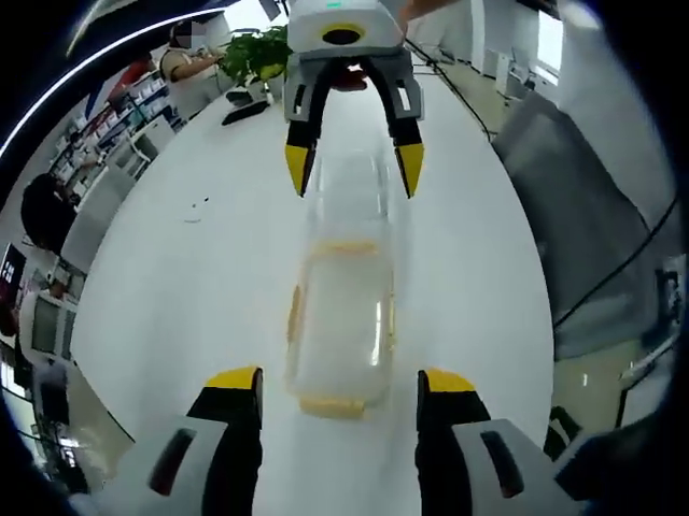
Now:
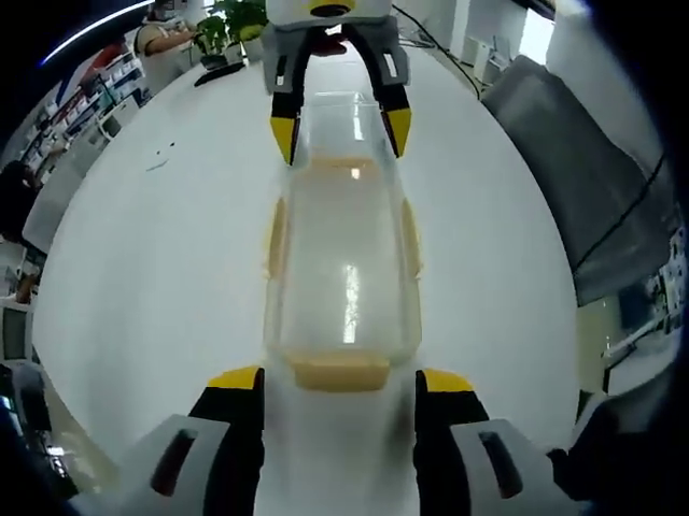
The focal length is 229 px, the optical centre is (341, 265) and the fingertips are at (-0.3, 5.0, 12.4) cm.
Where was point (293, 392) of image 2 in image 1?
[299, 417]
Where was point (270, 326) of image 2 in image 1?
[287, 378]
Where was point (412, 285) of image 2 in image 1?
[388, 352]
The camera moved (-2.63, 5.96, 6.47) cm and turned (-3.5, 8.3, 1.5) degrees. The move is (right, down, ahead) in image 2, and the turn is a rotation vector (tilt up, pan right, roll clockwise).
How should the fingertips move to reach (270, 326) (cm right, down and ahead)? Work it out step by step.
Match in image 1: (287, 378)
Lens distortion: too large to triangulate
Estimated depth ~ 16.2 cm
Right of the camera ~ -5.3 cm
Down from the camera ~ 4.5 cm
From the fingertips = (right, down, depth) - fingertips = (-5.3, 4.5, 16.2) - (-0.3, 5.0, 12.4) = (-5.0, -0.5, 3.8) cm
Between the fingers? no
